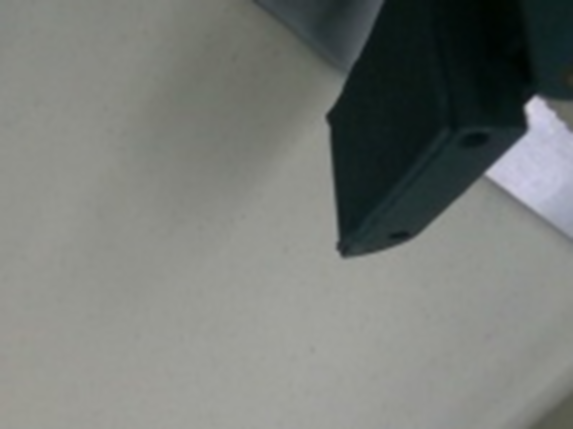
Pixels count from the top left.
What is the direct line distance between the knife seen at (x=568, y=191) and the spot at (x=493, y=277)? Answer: About 2.4 cm
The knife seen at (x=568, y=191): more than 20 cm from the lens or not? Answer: No
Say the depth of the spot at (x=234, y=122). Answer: About 14.8 cm
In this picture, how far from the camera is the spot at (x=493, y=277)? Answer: About 15.6 cm
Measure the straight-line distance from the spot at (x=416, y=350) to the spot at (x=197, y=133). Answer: About 7.5 cm
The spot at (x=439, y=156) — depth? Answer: About 7.3 cm
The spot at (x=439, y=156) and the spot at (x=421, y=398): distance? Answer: About 10.6 cm
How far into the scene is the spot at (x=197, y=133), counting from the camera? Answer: About 14.9 cm
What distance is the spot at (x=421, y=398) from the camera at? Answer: About 16.4 cm
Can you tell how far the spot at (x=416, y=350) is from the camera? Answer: About 16.1 cm
